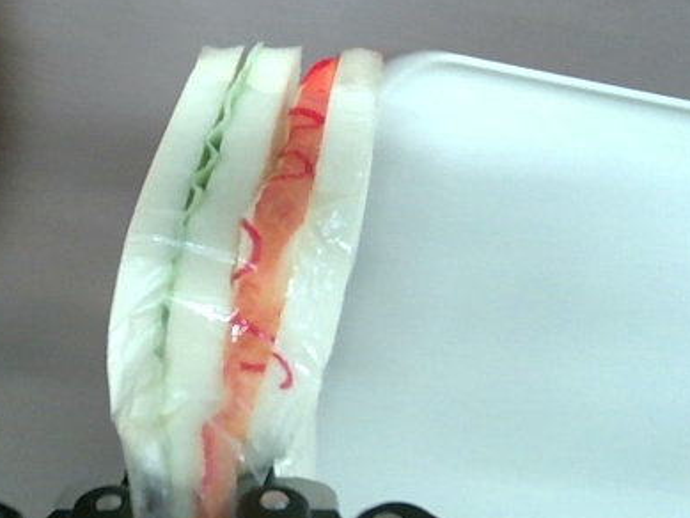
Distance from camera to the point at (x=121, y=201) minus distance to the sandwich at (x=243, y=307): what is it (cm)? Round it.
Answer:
About 15 cm
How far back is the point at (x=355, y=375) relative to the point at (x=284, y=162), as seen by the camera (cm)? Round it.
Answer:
About 17 cm
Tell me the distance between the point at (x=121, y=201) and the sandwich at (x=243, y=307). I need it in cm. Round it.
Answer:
About 17 cm
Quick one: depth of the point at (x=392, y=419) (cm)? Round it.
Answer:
About 33 cm
